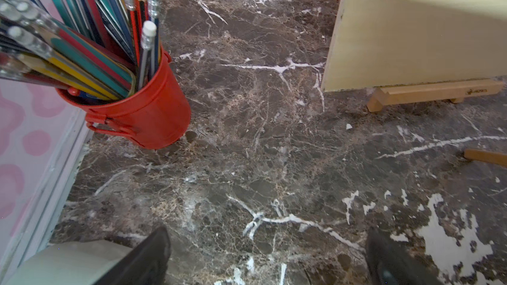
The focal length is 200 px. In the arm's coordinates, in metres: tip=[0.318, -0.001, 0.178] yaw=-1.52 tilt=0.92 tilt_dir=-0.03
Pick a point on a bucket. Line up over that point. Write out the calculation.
Bucket: pixel (147, 112)
Going straight down, the gripper lands at: (252, 229)
Offset right in the picture ≈ -0.114 m
Offset up in the picture ≈ 0.102 m
Picture right, in the arm's axes = (cos(yaw), sin(yaw)) = (cos(-1.52), sin(-1.52)) = (0.051, -0.999)
Picture up, in the arm's axes = (-sin(yaw), cos(yaw)) = (0.999, 0.051)
Move = offset right × picture right + offset up × picture up = -0.114 × (0.051, -0.999) + 0.102 × (0.999, 0.051) = (0.096, 0.119) m
Target = tip + move = (0.318, -0.001) + (0.096, 0.119) = (0.414, 0.118) m
Length of the move = √(0.096² + 0.119²) = 0.153 m
Lined up before moving (within 0.02 m)? 0.153 ≥ 0.02, so no
